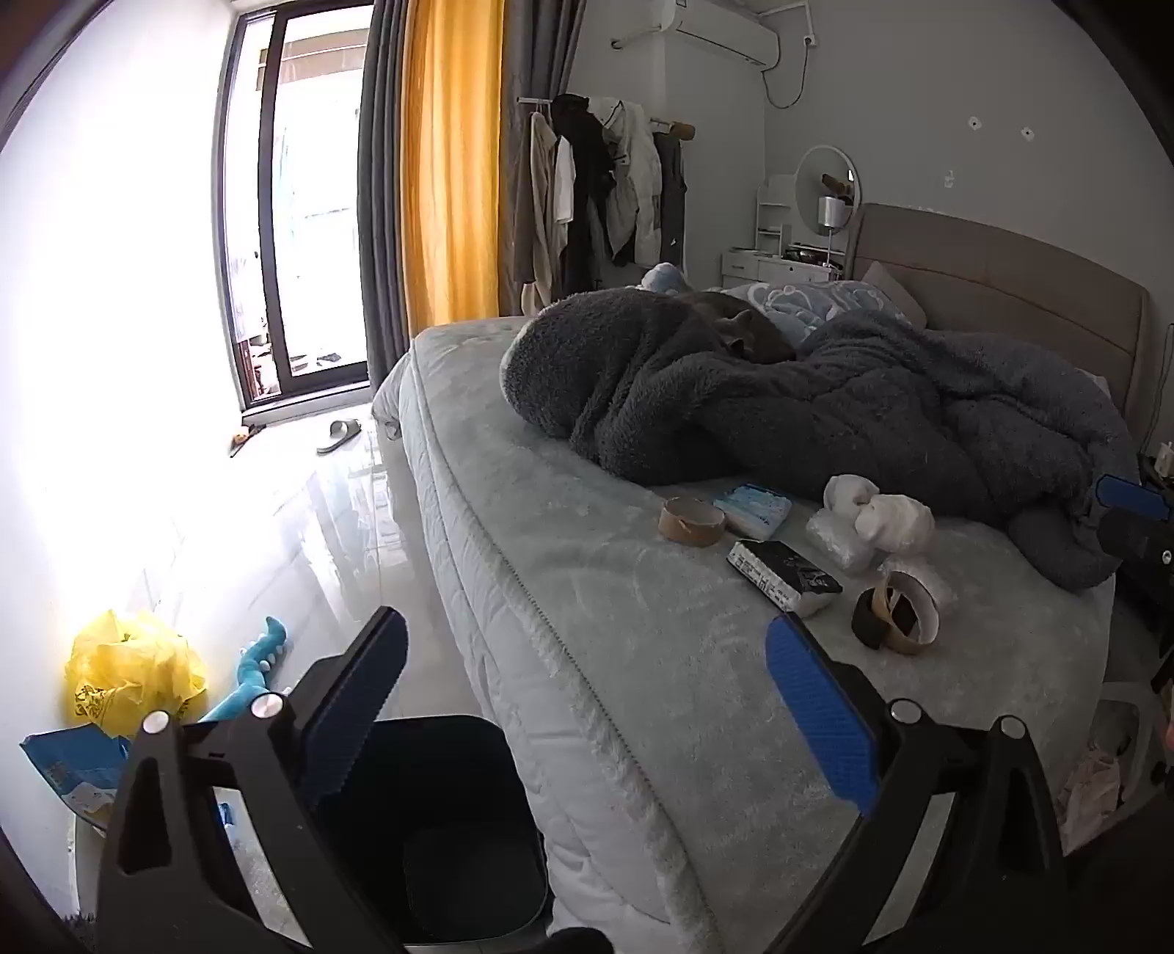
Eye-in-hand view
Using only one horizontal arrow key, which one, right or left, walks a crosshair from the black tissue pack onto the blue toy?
left
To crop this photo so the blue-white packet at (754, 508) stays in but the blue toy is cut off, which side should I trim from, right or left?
left
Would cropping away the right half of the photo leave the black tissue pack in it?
no
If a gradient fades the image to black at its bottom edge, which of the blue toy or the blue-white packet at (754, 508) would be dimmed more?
the blue toy
